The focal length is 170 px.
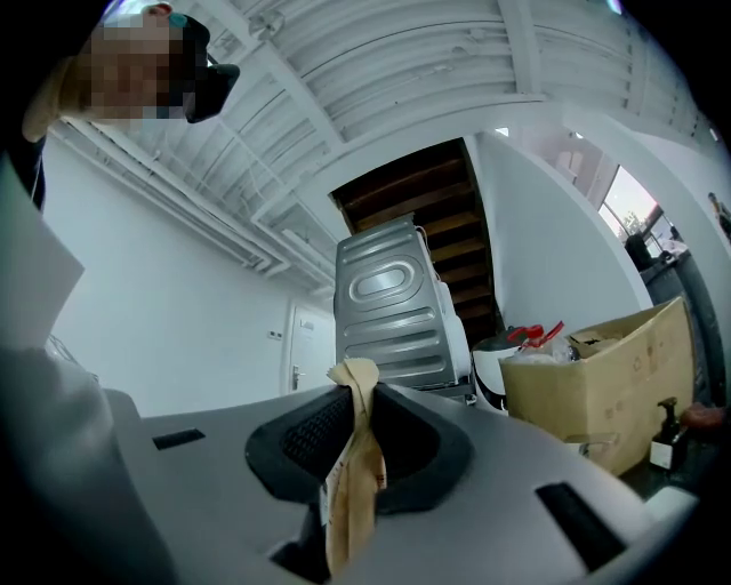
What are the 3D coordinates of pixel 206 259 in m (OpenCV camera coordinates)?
(-1.680, -0.384, 1.412)

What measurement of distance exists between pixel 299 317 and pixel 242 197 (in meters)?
1.70

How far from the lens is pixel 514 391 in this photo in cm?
48.8

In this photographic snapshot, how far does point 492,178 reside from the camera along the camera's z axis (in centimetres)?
110.2

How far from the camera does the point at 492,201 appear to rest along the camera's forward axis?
127.5cm

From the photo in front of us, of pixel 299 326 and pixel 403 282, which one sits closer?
pixel 403 282

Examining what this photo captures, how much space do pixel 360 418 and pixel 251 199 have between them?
208.5cm

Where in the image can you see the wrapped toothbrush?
[353,480]

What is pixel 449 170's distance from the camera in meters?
1.22

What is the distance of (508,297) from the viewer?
154.6 centimetres

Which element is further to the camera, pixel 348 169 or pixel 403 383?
pixel 348 169

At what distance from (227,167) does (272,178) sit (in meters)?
0.45

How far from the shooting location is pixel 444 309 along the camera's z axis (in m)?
0.66

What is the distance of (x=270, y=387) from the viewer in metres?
1.71

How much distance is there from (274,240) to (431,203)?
5.555 ft

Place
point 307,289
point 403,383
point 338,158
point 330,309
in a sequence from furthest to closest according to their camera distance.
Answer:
point 330,309, point 307,289, point 338,158, point 403,383

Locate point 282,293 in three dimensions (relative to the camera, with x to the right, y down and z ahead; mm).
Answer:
(-1159, -47, 2262)

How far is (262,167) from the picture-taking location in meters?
1.20
